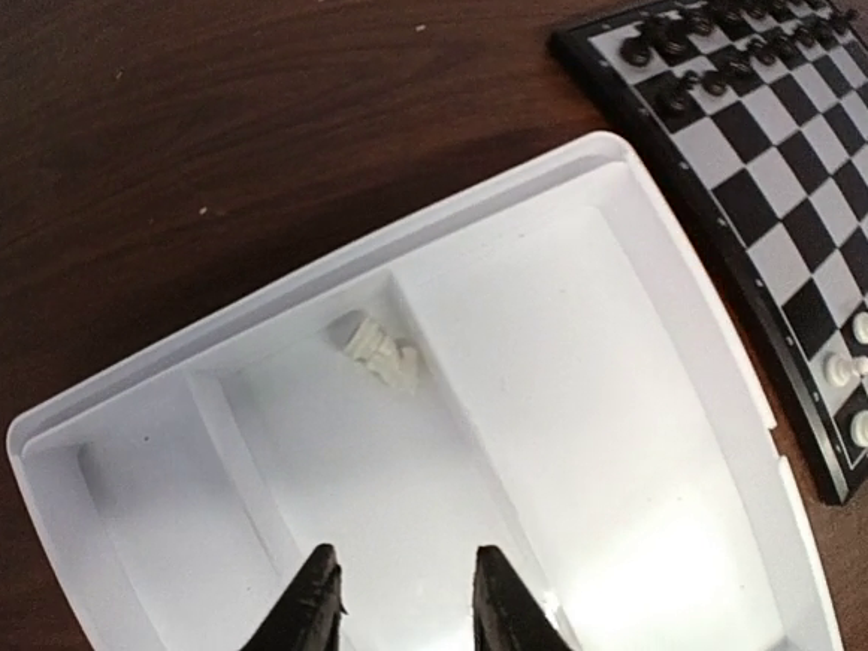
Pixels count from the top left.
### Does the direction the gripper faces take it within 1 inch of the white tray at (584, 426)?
no

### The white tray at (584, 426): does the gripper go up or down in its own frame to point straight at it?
down

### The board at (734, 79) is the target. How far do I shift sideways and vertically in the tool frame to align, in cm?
17.9 centimeters to the right, then 11.2 centimeters up

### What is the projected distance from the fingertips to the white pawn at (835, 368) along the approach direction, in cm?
~9.0 centimeters

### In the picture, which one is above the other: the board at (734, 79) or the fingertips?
the board at (734, 79)

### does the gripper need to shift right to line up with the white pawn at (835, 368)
yes

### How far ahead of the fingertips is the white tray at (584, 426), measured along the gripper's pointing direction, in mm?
~91 millimeters

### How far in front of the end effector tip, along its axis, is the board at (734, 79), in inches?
~7.4 inches

